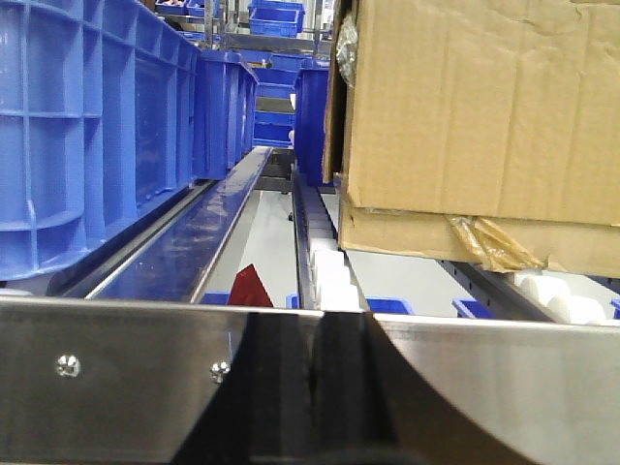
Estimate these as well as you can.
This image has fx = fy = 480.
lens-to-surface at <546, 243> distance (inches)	13.3
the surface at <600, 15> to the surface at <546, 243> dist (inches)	6.1
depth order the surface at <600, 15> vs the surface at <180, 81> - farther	surface at <180, 81>
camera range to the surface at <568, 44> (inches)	12.4
